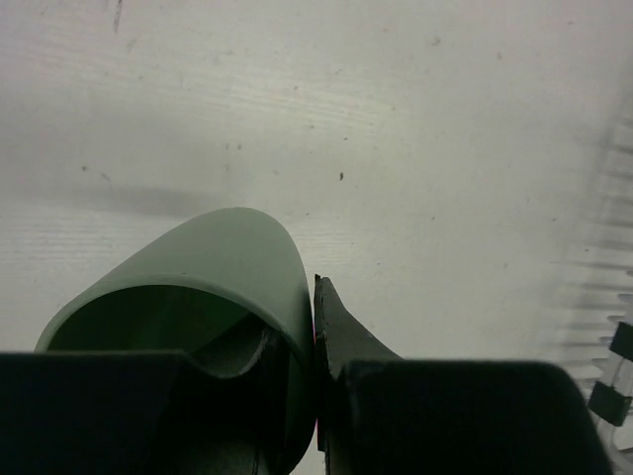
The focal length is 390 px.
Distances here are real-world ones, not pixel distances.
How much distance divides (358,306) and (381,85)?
0.575ft

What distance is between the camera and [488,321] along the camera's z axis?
38.2cm

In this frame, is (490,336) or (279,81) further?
(490,336)

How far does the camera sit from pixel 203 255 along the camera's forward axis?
0.389 feet

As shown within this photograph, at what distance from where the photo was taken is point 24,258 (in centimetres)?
23.7

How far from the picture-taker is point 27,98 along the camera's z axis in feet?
0.704

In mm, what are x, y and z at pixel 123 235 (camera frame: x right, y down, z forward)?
(-131, -4, 252)

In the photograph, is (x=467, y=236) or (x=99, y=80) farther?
(x=467, y=236)

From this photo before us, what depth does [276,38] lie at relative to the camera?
9.71 inches

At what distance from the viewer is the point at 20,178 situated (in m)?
0.225

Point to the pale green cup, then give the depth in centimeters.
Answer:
(227, 287), 10.1 centimeters

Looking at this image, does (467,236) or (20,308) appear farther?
(467,236)

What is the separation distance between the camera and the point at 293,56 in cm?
25.3

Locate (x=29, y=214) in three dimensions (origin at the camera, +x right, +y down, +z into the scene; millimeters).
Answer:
(-178, -16, 231)

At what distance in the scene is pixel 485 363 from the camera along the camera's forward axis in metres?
0.034

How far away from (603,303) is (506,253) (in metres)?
0.170

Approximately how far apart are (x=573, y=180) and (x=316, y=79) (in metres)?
0.269

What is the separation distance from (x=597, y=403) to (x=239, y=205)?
14.86 inches
